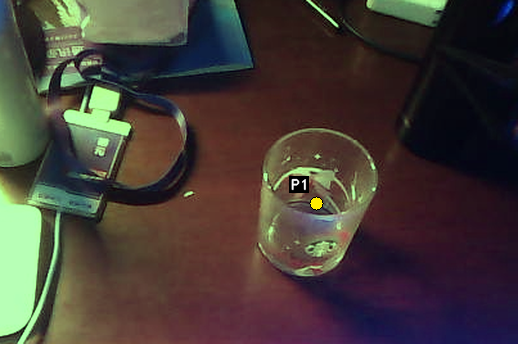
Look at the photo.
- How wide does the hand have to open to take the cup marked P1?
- It measures about 75 mm.
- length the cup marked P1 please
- That's around 114 mm.
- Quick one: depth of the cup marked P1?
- Roughly 459 mm from the viewpoint.
